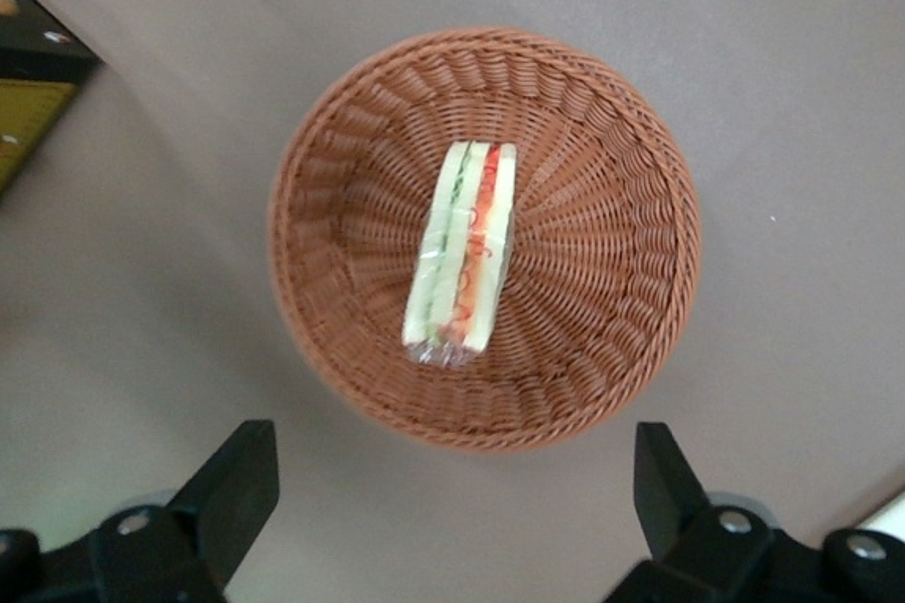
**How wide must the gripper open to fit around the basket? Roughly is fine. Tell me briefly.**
I'd put it at 29 cm.

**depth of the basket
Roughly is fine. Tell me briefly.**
About 45 cm.

